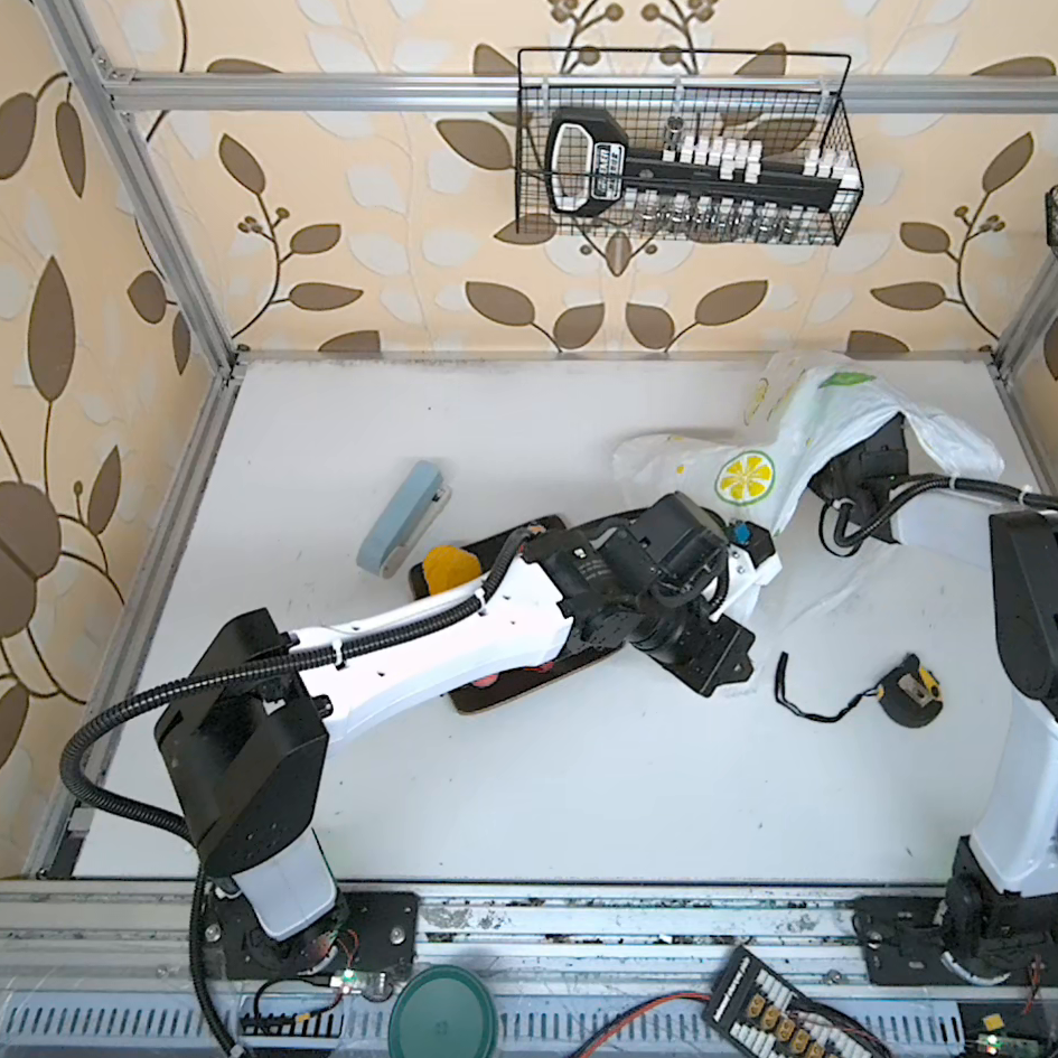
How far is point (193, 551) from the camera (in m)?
1.026
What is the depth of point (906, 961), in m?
0.737
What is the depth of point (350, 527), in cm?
102.3
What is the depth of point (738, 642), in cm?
66.4
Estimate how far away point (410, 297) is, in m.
1.184
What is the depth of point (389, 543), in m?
0.973
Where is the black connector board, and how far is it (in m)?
(783, 1032), 0.695 m
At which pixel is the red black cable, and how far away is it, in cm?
(629, 1020), 71.8 cm
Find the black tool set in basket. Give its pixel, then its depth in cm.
(715, 181), 83.2 cm
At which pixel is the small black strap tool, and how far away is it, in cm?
(909, 695), 87.7 cm
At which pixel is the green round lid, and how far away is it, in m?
(445, 1031), 0.625 m
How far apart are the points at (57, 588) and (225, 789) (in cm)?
58.4
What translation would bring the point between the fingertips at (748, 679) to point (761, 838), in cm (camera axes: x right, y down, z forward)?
2.9, 17.9, 6.8
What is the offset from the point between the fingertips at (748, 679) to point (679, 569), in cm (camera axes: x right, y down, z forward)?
-8.2, -12.1, -12.9
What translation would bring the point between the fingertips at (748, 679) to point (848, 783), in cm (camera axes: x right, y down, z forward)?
12.3, 13.3, 9.1
